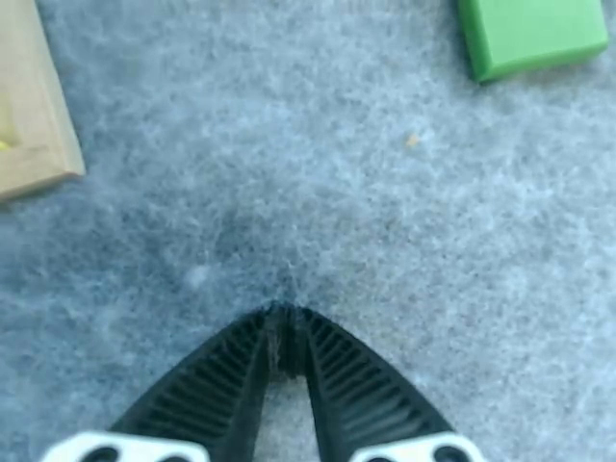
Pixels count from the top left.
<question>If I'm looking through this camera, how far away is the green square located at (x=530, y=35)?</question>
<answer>Roughly 12.3 centimetres from the viewpoint.</answer>
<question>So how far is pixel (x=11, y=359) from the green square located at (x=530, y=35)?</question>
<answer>16.9 centimetres</answer>
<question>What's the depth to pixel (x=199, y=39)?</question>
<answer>It's 12.1 centimetres away.</answer>
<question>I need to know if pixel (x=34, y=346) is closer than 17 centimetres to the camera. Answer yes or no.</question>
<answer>yes</answer>
